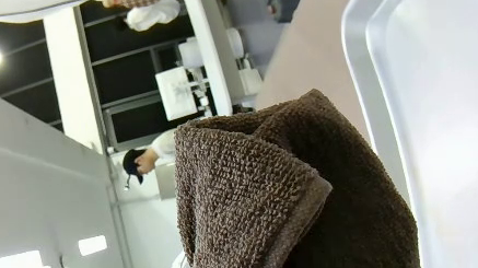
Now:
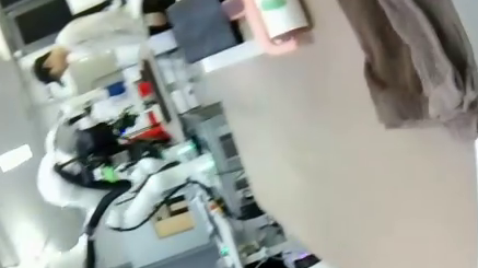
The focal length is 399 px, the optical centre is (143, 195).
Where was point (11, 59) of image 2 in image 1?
[103, 154]
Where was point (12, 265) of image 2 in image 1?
out of view
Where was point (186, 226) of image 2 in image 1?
out of view
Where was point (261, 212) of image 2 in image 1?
out of view
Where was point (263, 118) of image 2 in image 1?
hidden
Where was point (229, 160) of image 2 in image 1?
out of view
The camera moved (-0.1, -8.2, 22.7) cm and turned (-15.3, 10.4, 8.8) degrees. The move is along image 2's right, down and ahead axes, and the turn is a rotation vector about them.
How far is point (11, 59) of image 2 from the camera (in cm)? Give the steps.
Match in image 1: (103, 154)
Lens distortion: too large to triangulate
Depth by eye: about 526.0 cm
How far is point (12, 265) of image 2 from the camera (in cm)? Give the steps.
Match in image 1: out of view, so can't triangulate
Depth by eye: about 340.9 cm
